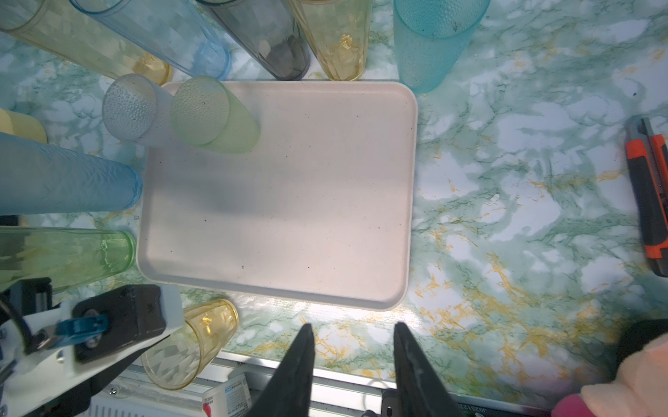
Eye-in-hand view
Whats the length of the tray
38.5 cm
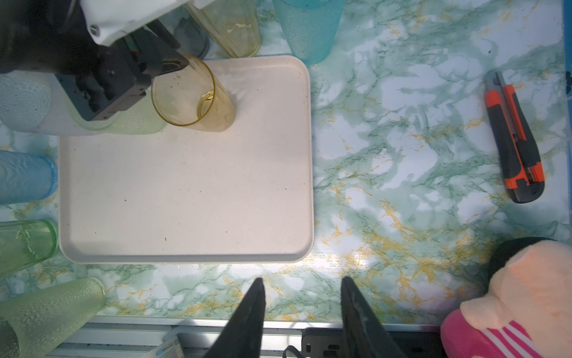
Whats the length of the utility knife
16.6 cm
